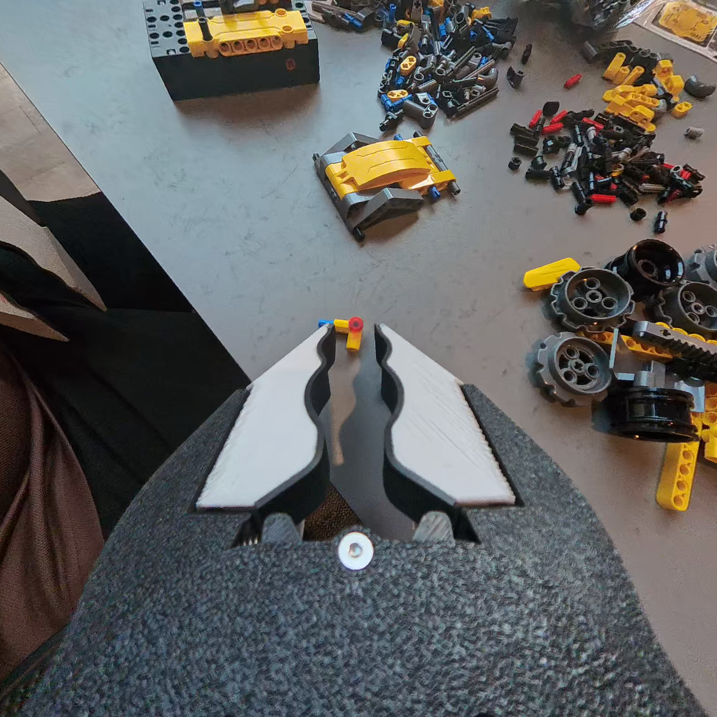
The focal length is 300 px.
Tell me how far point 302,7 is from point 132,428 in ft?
1.071

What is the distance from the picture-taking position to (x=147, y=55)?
0.219 meters

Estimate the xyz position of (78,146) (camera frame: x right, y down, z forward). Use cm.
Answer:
(-17.8, -13.5, 19.1)

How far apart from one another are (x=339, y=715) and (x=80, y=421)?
28.2 cm

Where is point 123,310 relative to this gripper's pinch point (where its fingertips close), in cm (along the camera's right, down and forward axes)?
(-22.2, -3.1, 13.3)

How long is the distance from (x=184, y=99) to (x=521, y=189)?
24.0 centimetres

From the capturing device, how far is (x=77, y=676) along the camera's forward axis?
0.041 metres

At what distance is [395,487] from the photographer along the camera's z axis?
0.243ft

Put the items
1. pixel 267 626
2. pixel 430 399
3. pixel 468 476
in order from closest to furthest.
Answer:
pixel 267 626 < pixel 468 476 < pixel 430 399

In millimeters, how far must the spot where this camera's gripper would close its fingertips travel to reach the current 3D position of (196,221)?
122

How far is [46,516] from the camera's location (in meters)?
0.194

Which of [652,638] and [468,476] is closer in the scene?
[652,638]

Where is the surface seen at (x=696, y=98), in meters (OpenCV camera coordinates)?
(0.275, -0.212, 0.244)

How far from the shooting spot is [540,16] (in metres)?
0.264

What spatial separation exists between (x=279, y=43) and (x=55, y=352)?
283 millimetres

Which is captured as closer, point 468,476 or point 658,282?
point 468,476

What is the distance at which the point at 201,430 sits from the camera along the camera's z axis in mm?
80

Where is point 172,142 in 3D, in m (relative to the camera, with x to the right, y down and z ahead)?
(-0.122, -0.142, 0.198)

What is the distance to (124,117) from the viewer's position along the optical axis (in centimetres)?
20.1

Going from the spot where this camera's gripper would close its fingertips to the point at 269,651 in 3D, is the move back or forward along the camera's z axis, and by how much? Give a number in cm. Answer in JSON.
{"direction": "back", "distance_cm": 11.2}

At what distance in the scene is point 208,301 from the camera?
0.167 m

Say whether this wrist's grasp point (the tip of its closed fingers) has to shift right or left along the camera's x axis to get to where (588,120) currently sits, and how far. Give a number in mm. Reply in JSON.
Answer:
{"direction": "right", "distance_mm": 170}

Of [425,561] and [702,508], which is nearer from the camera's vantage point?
[425,561]

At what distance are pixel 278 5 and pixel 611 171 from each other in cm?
25.4

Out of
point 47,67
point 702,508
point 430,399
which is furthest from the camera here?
point 47,67

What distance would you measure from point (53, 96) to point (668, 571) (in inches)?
17.66

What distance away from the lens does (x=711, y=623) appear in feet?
0.443
